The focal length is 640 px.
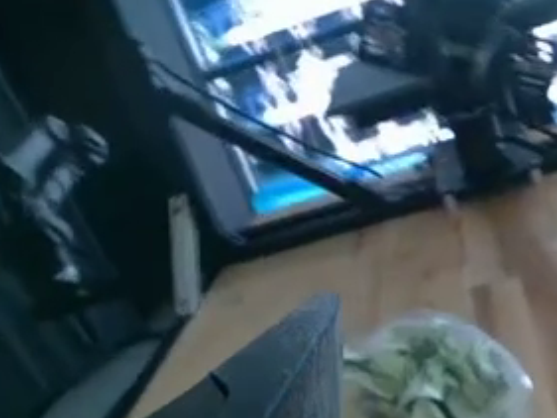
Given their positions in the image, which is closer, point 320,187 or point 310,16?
point 320,187

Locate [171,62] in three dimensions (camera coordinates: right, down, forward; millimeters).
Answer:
(-125, -178, 816)

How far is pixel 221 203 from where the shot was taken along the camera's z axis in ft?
2.737

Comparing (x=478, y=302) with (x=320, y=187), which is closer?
(x=478, y=302)

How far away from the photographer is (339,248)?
760mm

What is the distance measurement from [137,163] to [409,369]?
1.739ft

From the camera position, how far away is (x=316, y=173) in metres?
0.808

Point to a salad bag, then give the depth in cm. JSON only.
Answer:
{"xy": [439, 385], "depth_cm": 36.9}

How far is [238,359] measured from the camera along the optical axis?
3.22 inches

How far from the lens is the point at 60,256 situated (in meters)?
0.861

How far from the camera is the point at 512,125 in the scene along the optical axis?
0.717 metres

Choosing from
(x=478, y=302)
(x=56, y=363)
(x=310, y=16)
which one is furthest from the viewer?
(x=310, y=16)

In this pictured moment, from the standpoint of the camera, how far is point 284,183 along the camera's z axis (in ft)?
2.885

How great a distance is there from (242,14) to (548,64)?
2124mm

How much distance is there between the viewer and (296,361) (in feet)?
0.264

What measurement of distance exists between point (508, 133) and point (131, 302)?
0.499 metres

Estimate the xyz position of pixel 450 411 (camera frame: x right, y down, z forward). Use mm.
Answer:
(100, 118, 361)

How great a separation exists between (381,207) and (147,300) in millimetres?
304
